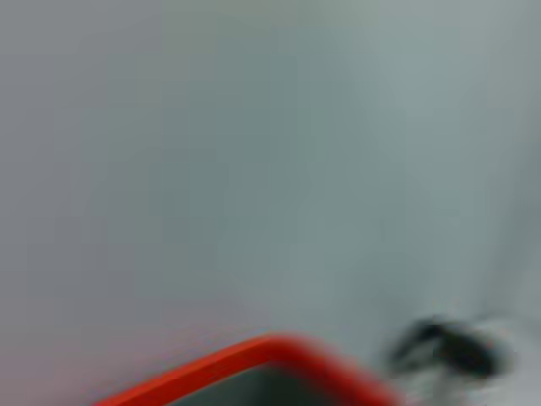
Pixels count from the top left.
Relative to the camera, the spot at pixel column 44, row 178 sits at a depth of 13.0 inches.
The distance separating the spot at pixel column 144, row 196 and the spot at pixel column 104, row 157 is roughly 1.7 inches.
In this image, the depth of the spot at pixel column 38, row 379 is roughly 14.8 inches.
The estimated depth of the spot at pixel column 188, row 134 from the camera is 15.2 inches.
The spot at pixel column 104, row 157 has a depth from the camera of 13.8 inches.
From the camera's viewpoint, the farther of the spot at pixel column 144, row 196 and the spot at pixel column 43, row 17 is the spot at pixel column 144, row 196.
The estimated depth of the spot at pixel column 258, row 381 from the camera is 18.0 inches.
